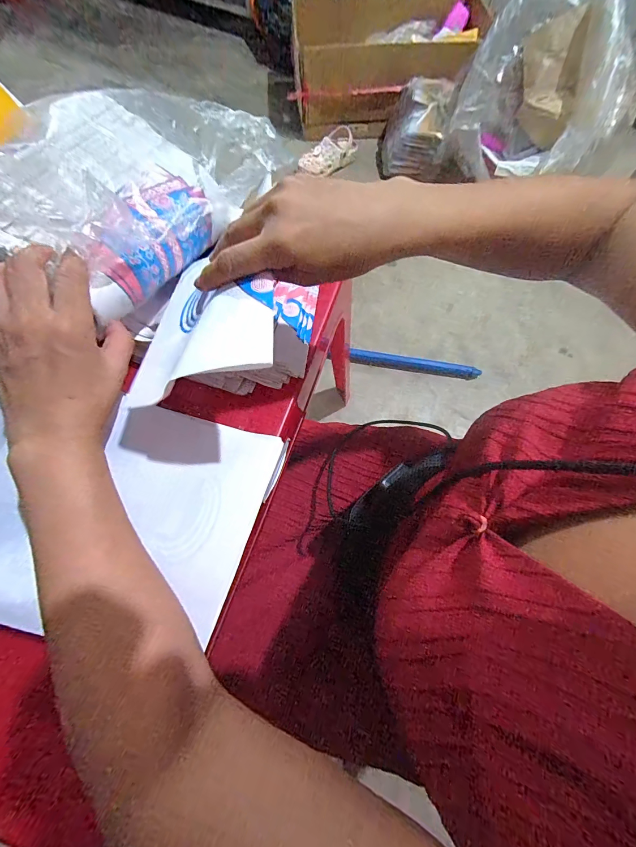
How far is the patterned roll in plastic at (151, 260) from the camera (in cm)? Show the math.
Opposite edges: (90, 295), (207, 199)
Real size ≈ 14.1 cm
Size in pixels = √((207 - 90)² + (295 - 199)²) = 151 px
Focal length ≈ 340 px
Distance from the camera = focal length · real size / size in pixels = 340 · 14.1 / 151 = 31.7 cm
